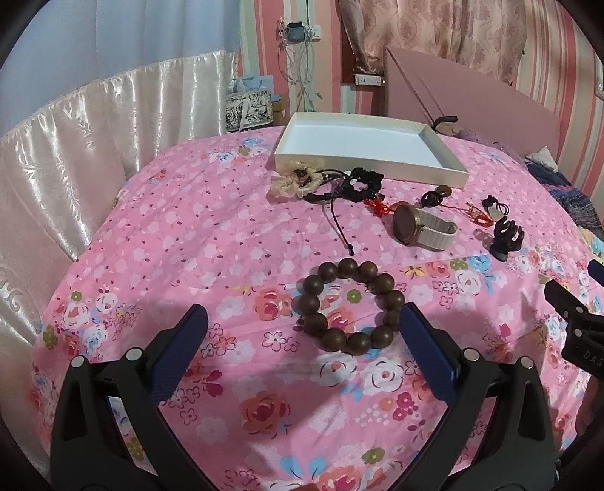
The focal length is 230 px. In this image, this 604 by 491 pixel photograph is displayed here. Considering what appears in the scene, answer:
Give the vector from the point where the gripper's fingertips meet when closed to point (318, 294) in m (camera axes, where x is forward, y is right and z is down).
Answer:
(0.076, 0.015, 0.013)

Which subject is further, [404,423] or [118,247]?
[118,247]

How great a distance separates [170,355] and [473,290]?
27.6 cm

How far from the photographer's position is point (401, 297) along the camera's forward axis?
0.645ft

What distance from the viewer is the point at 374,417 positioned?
130 millimetres

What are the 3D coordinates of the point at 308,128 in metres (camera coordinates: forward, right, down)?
(0.493, 0.016, -0.259)

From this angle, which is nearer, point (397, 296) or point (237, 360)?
point (237, 360)

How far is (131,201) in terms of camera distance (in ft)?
1.071

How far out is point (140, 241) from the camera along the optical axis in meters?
0.243

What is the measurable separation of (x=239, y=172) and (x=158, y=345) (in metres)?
0.325

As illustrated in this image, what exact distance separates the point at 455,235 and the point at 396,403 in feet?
0.628

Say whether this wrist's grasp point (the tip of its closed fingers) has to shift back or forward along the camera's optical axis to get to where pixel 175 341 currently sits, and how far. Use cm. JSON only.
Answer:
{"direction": "back", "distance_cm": 5.7}

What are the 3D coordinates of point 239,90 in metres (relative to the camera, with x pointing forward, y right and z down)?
(1.008, -0.327, -0.789)

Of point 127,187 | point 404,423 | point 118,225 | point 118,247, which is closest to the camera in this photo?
point 404,423

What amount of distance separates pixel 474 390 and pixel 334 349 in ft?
0.443

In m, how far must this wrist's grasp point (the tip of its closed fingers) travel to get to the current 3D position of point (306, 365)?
0.071

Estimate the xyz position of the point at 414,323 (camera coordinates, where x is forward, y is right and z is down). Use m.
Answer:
(0.088, 0.049, 0.036)

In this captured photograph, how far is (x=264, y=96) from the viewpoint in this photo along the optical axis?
78.7 cm

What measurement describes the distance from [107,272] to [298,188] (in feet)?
0.913

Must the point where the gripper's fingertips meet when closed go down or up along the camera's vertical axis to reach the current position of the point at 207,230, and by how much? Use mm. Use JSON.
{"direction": "up", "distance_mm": 48}

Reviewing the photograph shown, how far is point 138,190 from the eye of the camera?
34.7 centimetres

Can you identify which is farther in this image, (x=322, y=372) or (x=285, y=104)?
(x=285, y=104)

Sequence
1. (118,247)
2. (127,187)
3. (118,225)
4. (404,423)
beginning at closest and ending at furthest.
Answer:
(404,423) → (118,247) → (118,225) → (127,187)

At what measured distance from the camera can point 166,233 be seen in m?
0.259

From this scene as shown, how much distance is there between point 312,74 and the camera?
1023mm

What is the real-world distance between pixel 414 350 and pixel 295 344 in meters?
0.113

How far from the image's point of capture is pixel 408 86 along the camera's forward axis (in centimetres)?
95.3
